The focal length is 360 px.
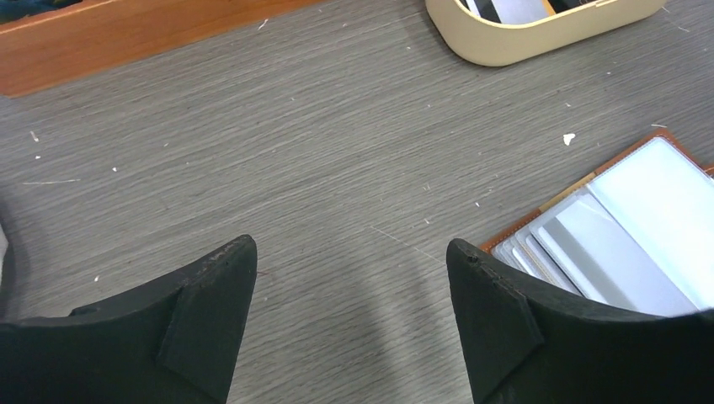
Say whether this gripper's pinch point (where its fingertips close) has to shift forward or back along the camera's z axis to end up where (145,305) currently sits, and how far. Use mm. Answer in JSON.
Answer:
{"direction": "back", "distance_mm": 72}

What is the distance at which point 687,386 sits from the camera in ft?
0.150

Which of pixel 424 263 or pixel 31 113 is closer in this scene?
pixel 424 263

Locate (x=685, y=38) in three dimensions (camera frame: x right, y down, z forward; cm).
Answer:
(25.0, -12.6, 27.4)

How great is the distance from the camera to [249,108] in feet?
0.841

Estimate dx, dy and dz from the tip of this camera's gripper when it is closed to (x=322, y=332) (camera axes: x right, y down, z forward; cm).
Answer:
(-1.7, 5.5, 5.6)

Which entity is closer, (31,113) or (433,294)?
(433,294)

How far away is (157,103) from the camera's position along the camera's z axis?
258 millimetres

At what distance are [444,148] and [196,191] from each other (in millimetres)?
165

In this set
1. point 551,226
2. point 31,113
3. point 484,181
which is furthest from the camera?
point 31,113

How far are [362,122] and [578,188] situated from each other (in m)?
0.143

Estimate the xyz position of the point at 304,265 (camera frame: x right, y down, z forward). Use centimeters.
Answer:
(-3.1, 3.7, 21.8)

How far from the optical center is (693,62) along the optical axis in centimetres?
26.6

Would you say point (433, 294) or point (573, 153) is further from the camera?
point (573, 153)

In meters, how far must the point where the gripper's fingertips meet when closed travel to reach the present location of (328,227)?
0.078

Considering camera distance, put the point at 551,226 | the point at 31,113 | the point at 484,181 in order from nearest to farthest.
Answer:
the point at 551,226, the point at 484,181, the point at 31,113

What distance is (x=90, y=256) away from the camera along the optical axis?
0.726ft

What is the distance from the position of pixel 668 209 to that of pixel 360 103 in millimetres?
201

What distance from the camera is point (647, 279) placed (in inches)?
7.67

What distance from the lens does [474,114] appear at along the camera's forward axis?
253mm

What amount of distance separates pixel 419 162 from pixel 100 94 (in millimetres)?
234

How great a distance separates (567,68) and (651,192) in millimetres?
107

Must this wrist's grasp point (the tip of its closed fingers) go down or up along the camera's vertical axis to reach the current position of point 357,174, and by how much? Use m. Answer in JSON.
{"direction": "up", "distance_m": 0.037}

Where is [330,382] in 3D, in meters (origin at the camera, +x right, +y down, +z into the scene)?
(-0.014, 0.097, 0.196)

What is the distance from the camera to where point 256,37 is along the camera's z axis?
278mm

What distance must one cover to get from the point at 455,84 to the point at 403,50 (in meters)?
0.048

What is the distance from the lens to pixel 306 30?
0.280m
